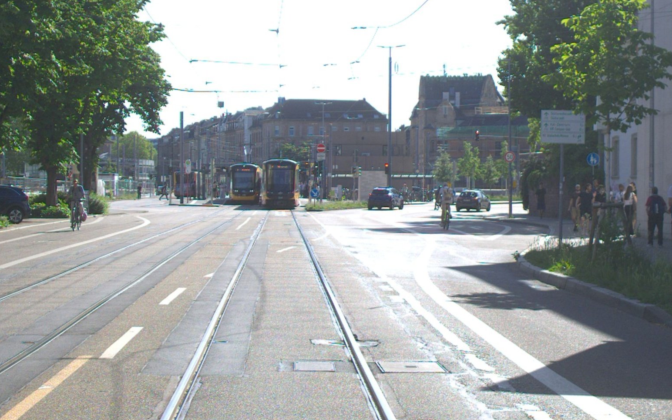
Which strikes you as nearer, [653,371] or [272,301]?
[653,371]

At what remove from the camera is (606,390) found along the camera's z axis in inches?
471

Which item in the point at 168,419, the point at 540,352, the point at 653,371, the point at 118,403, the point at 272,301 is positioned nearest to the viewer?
the point at 168,419

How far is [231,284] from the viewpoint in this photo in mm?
23961

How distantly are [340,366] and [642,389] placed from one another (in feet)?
8.85

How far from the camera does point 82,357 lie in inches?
534

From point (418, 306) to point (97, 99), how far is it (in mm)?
54629

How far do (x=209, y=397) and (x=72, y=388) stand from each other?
3.70 feet

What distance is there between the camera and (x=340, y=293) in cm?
2244

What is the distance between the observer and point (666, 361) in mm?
14366

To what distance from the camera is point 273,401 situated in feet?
35.5

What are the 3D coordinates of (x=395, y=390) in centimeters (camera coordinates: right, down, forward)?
(46, 140, 1161)

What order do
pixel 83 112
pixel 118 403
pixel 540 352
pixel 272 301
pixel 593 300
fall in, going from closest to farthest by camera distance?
pixel 118 403 → pixel 540 352 → pixel 272 301 → pixel 593 300 → pixel 83 112

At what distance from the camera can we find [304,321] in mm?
17393

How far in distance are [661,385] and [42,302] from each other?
387 inches

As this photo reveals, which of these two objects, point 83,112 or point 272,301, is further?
point 83,112

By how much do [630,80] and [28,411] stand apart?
18.7 m

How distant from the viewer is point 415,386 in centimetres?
1176

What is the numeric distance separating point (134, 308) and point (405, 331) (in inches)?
169

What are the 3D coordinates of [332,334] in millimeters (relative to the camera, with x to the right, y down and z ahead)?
(-41, 1325, 16044)

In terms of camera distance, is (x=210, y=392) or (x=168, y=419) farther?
(x=210, y=392)

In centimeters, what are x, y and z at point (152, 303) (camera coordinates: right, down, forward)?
(-243, 123, 1975)

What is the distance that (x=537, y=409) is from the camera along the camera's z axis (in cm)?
1059
